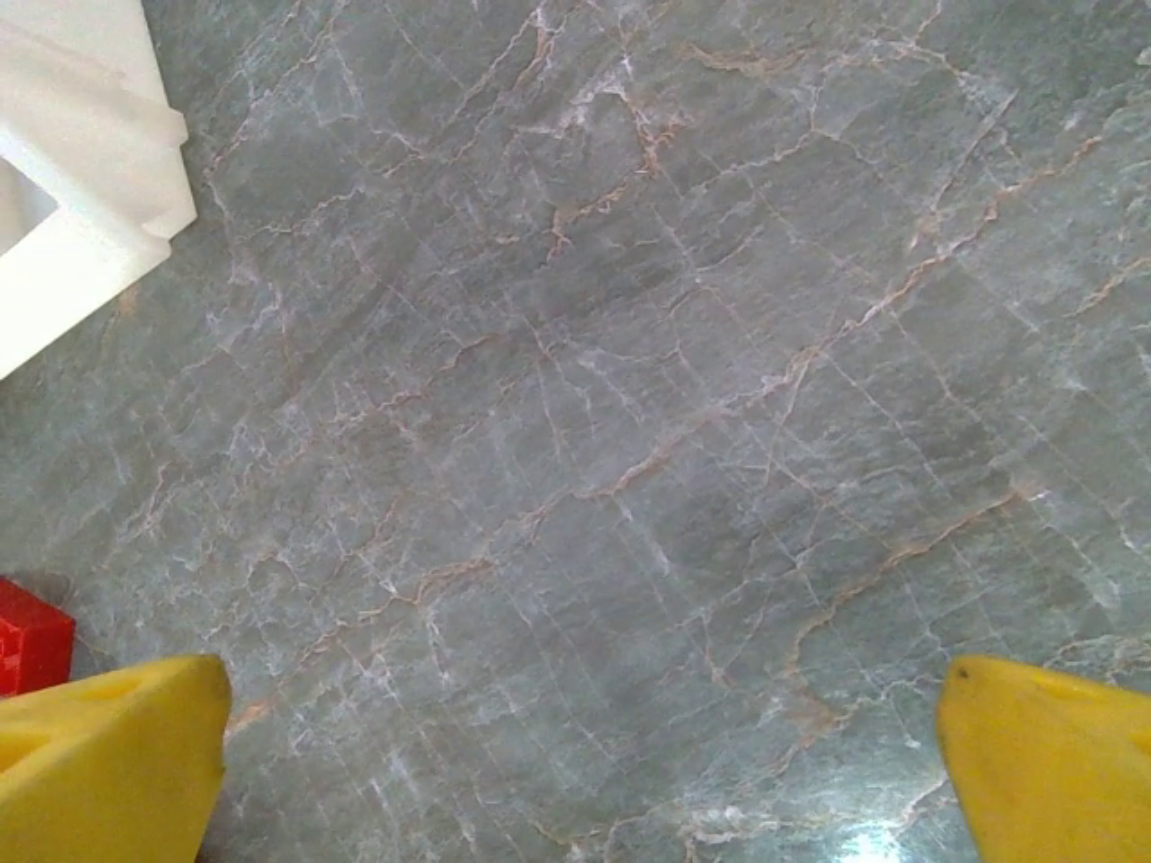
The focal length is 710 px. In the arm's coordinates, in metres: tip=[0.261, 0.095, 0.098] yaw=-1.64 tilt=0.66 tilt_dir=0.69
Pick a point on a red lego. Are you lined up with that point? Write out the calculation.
Red lego: pixel (38, 630)
Spot straight below the gripper: (752, 576)
Error right in the picture ~ -0.285 m
Error up in the picture ~ -0.045 m
Picture right, in the arm's axes = (cos(yaw), sin(yaw)) = (cos(-1.64), sin(-1.64)) = (-0.069, -0.998)
Picture up, in the arm's axes = (-sin(yaw), cos(yaw)) = (0.998, -0.069)
Move = error right * picture right + error up * picture up = -0.285 * (-0.069, -0.998) + (-0.045) * (0.998, -0.069) = (-0.025, 0.288) m
Target = tip + move = (0.261, 0.095) + (-0.025, 0.288) = (0.236, 0.383) m
Length of the move = sqrt((-0.025)**2 + 0.288**2) = 0.289 m
Lined up (within 0.02 m)? 0.289 >= 0.02, so no
